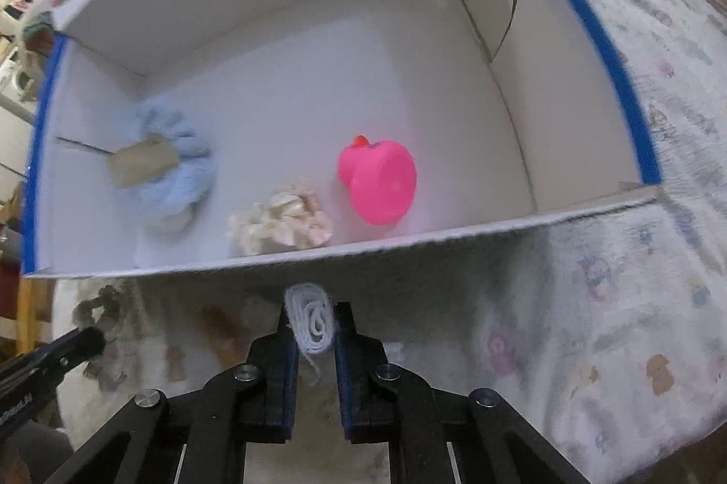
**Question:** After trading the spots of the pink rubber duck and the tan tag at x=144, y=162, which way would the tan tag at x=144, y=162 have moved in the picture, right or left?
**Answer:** right

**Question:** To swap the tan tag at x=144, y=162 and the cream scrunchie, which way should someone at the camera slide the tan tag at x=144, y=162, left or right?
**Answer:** right

